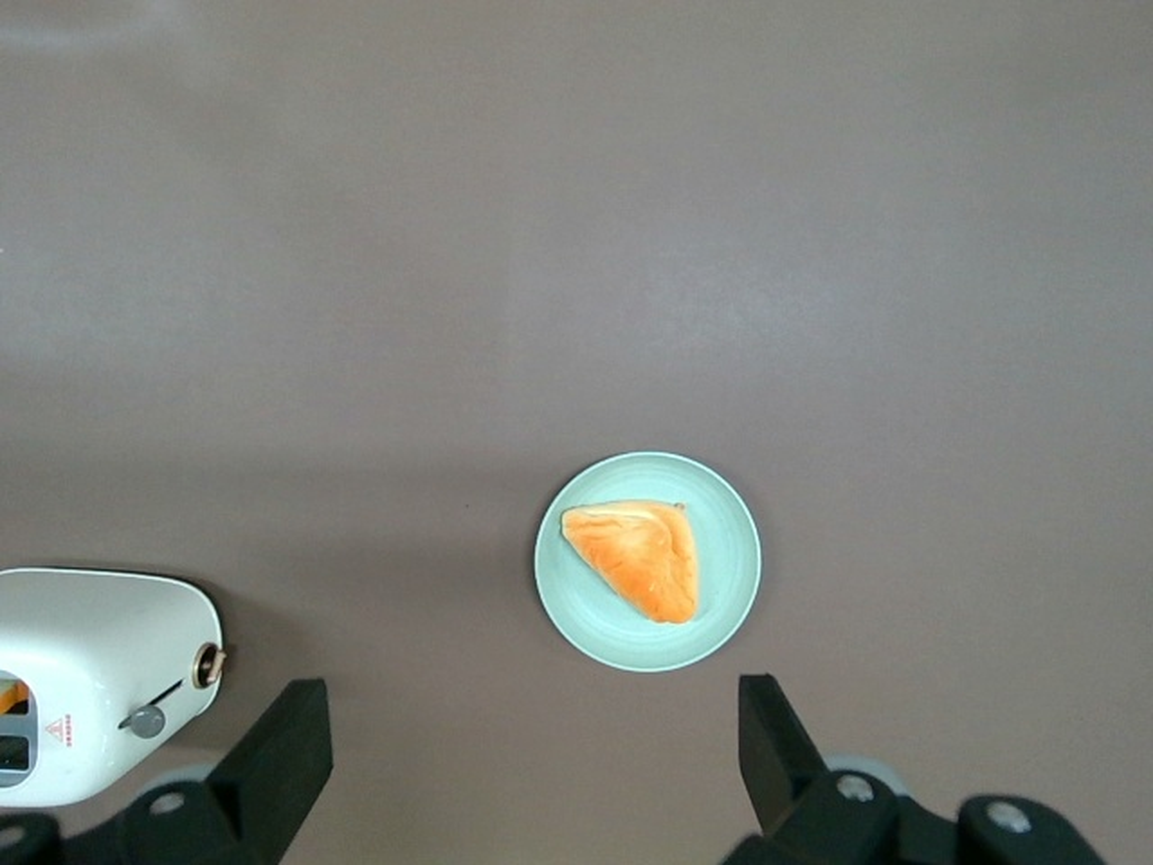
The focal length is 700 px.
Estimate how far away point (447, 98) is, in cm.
61.0
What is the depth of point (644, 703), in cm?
65.1
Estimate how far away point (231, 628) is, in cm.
64.9
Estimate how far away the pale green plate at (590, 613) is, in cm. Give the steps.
True size ≈ 20.1 cm
Edges: (535, 562), (759, 562)
Apparent size = 759 - 535 = 224 px
Depth = focal length · true size / apparent size = 700 · 20.1 / 224 = 62.8 cm
